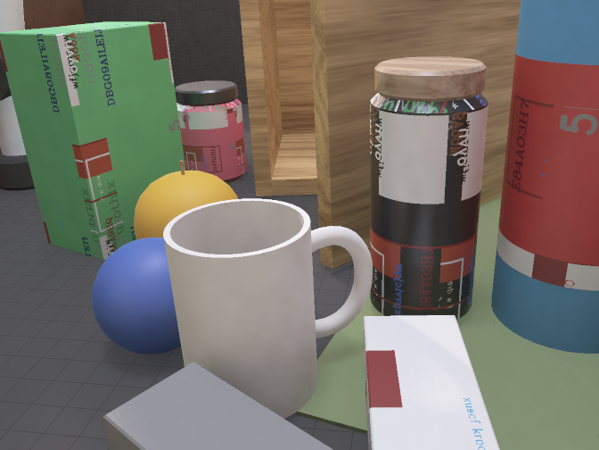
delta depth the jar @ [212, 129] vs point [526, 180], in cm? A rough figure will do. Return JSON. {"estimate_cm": 28}
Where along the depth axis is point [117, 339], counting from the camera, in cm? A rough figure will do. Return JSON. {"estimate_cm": 31}
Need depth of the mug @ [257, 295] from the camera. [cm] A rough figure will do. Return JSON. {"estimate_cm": 25}
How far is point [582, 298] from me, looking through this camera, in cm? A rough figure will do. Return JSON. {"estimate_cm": 30}
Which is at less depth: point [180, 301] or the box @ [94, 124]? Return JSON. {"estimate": "point [180, 301]"}
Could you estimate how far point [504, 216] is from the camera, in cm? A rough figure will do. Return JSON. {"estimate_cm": 32}
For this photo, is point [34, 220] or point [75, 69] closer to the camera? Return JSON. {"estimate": "point [75, 69]"}
